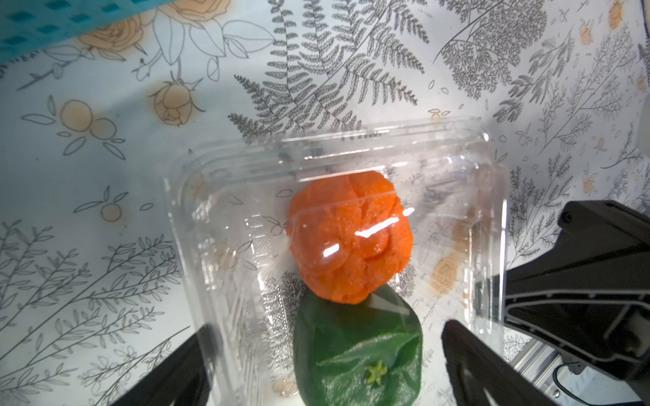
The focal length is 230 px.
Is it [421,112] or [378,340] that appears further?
[421,112]

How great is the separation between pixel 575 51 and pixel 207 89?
0.295m

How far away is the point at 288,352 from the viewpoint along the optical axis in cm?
15.1

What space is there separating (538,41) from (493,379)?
23.8 centimetres

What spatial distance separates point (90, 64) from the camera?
100 mm

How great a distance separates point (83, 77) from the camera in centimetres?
10.0

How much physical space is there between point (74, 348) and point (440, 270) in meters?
0.228

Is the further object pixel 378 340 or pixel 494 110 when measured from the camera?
pixel 494 110

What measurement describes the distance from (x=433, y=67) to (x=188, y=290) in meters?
0.201

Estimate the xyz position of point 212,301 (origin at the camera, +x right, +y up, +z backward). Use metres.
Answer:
(-0.066, -0.053, -0.130)

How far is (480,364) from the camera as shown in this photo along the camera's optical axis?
6.9 centimetres

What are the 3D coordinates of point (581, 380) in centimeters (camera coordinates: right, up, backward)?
(31.6, -20.9, -28.4)

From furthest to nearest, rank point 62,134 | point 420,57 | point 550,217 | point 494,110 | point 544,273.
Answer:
point 550,217 > point 494,110 > point 420,57 > point 544,273 > point 62,134

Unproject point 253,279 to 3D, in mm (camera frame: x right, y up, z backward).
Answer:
(-44, -43, -136)

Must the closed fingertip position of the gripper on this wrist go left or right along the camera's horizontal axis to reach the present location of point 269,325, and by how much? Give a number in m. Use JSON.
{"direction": "left", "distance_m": 0.037}

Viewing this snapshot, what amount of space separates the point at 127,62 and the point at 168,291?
4.21 inches

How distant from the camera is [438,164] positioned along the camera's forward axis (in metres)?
0.168

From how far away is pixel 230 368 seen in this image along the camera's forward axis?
13.9 cm

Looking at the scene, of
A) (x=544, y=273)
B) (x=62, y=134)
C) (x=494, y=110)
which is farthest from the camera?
(x=494, y=110)

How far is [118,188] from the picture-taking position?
0.110 m

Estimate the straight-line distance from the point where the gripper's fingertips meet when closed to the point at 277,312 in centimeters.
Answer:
6.0

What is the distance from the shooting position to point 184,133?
0.377 ft

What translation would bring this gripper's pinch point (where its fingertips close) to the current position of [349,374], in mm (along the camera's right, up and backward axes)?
(9, -20, -5)

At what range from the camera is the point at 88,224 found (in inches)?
4.24

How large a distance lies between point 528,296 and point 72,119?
0.236 m

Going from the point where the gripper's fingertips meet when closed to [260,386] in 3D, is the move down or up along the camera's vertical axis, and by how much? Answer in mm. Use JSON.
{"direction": "down", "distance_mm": 62}
